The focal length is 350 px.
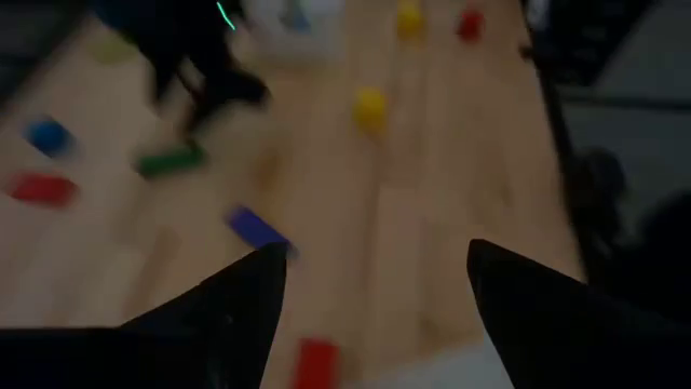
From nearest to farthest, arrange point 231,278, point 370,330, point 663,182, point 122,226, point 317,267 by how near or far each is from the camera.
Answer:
point 231,278, point 370,330, point 317,267, point 122,226, point 663,182

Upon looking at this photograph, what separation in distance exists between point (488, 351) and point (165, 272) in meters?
0.31

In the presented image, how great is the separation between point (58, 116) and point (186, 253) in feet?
1.00

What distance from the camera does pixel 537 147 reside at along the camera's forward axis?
0.41m

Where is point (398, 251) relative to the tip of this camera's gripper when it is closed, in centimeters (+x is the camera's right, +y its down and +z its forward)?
(4.1, 3.4, 23.9)

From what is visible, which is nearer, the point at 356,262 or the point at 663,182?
the point at 356,262

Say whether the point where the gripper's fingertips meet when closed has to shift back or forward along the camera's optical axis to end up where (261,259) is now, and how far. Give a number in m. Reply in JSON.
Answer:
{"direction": "back", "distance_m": 0.021}

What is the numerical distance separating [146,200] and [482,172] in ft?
1.25

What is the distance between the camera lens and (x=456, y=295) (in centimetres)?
32.3

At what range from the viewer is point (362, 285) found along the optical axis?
33.0 centimetres

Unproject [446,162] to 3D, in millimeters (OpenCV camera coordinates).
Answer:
(114, -40, 404)

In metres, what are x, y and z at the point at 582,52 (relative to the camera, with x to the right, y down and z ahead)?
(0.407, -0.252, 0.600)

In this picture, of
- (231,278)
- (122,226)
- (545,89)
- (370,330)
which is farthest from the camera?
(545,89)

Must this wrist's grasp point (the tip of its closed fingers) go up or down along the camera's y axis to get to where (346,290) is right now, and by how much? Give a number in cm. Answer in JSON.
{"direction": "down", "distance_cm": 6.8}

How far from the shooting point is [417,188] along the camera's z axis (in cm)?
38.7

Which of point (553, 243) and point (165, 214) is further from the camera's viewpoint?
point (165, 214)

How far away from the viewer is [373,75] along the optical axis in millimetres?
490

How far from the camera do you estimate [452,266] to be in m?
0.34

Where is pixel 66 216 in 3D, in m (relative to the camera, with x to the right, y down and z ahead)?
(-0.311, 0.021, 0.383)

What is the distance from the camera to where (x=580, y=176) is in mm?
344

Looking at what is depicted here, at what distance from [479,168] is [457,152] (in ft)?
0.10

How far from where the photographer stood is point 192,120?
0.36 metres

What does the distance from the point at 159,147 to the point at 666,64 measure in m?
2.02

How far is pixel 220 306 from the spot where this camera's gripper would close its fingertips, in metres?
0.06

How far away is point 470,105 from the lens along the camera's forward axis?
0.45 meters

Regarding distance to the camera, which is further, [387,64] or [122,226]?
[387,64]

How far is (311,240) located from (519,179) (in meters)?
0.24
